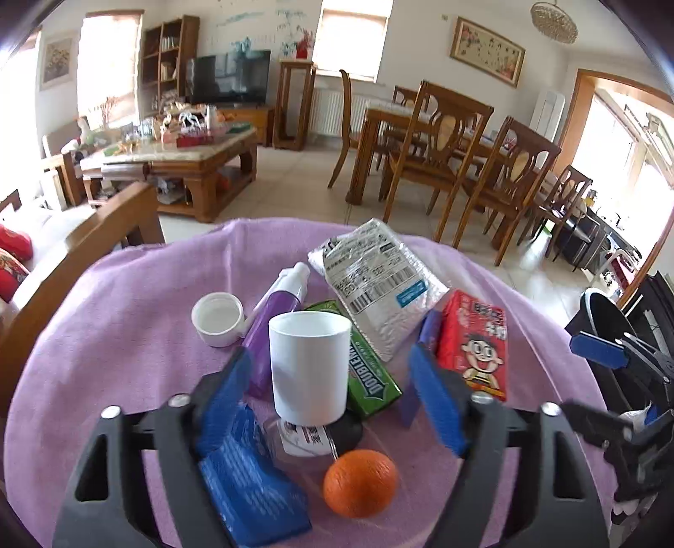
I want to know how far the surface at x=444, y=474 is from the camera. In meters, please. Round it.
It's 0.12 m away.
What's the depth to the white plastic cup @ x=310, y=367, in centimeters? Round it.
Close to 10 cm.
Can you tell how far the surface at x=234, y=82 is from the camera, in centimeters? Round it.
It's 233 cm away.
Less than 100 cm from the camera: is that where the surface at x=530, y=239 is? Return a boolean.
false
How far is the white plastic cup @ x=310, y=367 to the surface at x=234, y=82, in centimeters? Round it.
I get 354 cm.
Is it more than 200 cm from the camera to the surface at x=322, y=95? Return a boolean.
true
